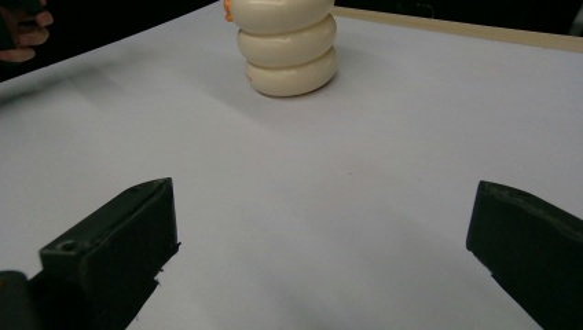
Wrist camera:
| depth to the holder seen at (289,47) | 27.5cm |
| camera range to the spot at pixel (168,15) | 67.9cm |
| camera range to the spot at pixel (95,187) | 25.7cm |
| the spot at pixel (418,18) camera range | 46.9cm |
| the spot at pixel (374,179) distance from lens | 21.7cm |
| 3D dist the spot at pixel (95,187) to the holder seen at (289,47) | 21.2cm |
